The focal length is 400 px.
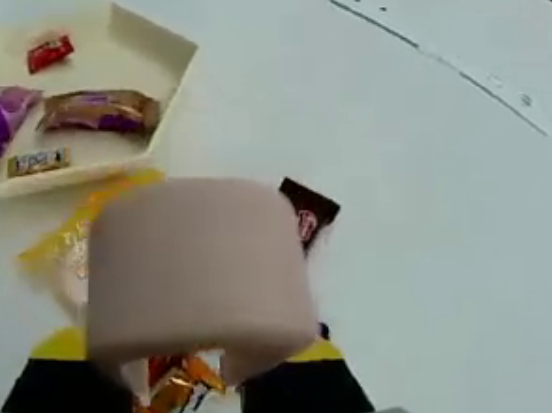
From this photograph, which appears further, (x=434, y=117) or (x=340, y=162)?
(x=434, y=117)

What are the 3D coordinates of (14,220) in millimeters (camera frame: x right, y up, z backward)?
(-155, -13, -200)

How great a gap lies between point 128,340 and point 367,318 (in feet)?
0.570

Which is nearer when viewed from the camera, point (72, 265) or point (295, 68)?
point (72, 265)

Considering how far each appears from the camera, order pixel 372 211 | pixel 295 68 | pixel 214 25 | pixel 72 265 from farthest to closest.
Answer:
pixel 214 25 > pixel 295 68 > pixel 372 211 > pixel 72 265

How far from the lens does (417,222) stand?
0.248 meters

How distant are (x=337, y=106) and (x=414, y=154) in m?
0.072

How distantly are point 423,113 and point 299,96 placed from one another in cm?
10.9

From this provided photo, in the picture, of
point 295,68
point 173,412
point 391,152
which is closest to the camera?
point 173,412

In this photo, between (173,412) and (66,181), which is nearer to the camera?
(173,412)

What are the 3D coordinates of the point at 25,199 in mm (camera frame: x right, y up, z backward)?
(-153, 0, -210)

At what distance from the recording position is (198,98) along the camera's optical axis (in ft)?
0.939

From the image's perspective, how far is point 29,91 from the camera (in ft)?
0.804

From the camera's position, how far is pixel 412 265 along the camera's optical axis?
0.229m

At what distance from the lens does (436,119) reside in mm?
314

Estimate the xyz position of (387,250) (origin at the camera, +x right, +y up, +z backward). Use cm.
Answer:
(6.8, -2.7, -23.2)

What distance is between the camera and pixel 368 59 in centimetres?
35.3

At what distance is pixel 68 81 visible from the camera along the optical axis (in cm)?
27.0

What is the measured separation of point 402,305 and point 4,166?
0.259m

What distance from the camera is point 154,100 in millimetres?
257

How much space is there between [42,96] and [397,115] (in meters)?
0.280

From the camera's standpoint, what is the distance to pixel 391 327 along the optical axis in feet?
0.669

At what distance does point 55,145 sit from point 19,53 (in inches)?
5.21
